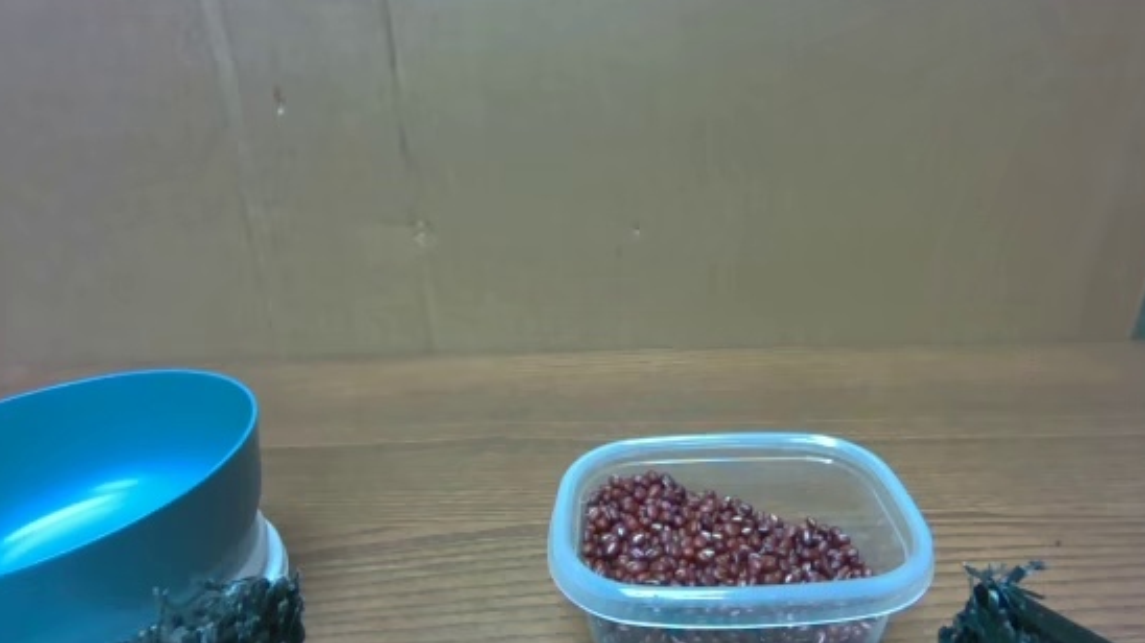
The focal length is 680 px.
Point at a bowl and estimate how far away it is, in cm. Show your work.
Location: (688, 639)
Edges: (548, 562), (932, 562)
Apparent size = 932 − 548 = 384 px
Real size ≈ 15.2 cm
Depth = focal length × real size ÷ apparent size = 680 × 15.2 ÷ 384 = 26.9 cm
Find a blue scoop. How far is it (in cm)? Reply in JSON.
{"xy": [118, 454], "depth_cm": 36.2}
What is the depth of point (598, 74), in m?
0.539
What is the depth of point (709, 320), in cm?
62.7
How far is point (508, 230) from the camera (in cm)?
59.1
